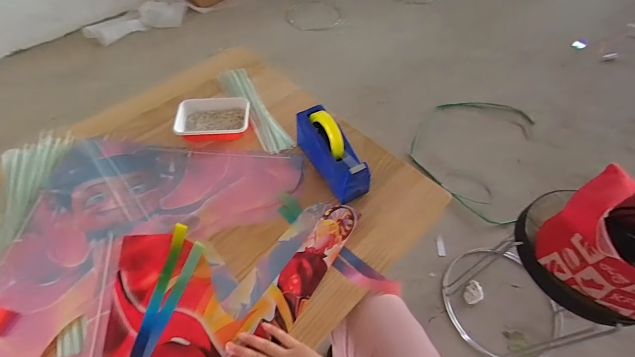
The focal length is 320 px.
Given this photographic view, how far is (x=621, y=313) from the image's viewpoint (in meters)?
0.557

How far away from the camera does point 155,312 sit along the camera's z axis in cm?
52.8

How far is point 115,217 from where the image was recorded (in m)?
0.626

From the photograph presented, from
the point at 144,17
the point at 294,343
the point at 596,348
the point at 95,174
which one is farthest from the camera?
the point at 144,17

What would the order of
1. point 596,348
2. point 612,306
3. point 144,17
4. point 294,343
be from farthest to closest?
point 144,17 → point 596,348 → point 612,306 → point 294,343

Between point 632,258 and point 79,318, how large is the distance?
3.117 feet

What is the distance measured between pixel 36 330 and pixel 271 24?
6.653 feet

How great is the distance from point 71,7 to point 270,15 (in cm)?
113.5

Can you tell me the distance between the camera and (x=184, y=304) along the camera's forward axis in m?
0.540

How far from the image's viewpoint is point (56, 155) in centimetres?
71.7

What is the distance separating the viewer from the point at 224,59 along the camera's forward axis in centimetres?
94.5

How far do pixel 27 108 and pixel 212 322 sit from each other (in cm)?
178.0

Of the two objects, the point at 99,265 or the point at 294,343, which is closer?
the point at 294,343

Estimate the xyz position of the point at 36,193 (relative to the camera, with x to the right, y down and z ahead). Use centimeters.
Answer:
(-57.0, 3.0, 65.1)

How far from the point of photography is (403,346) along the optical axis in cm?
52.0

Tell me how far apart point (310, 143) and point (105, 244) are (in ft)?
1.414

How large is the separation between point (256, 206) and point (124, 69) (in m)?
1.630

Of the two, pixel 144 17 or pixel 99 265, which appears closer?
pixel 99 265

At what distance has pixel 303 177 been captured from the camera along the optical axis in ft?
2.293

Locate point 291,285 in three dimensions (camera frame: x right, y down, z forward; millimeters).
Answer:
(-46, 188, 563)

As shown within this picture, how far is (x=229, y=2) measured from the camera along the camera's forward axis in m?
2.151

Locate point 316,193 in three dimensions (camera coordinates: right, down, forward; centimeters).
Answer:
(-0.1, 3.2, 67.6)

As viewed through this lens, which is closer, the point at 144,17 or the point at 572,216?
the point at 572,216
